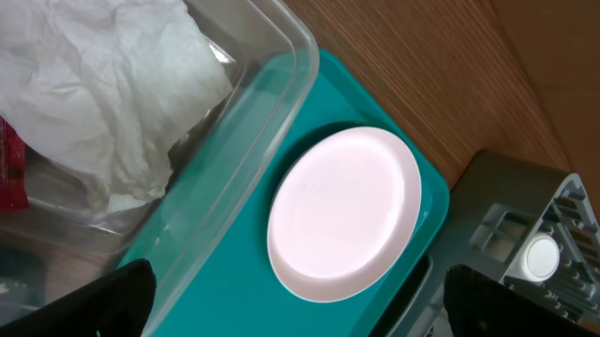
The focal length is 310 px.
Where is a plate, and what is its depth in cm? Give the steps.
Position in the image: (344, 214)
Edges: (291, 292), (396, 136)
Apparent size = √((396 − 291)² + (292 − 136)²) = 188 px
Real size ≈ 18.8 cm
Distance = focal length × real size / apparent size = 310 × 18.8 / 188 = 31.0 cm
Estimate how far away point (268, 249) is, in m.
0.271
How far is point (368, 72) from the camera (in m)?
0.301
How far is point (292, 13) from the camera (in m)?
0.246
